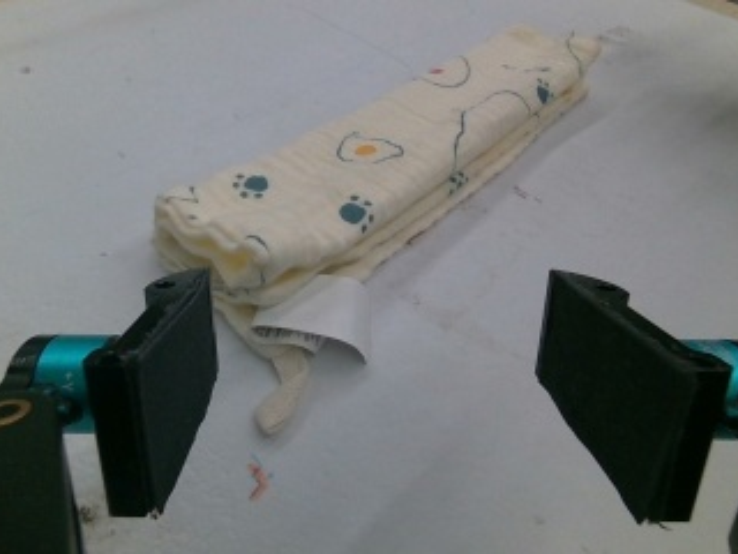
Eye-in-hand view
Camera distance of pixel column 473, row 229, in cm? 24.2 centimetres
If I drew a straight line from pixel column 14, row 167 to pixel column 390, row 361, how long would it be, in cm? 19.6 centimetres
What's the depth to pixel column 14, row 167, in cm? 22.2 centimetres
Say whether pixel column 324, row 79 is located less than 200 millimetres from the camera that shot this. No
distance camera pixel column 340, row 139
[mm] 234 millimetres
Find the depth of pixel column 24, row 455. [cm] 5.4 centimetres
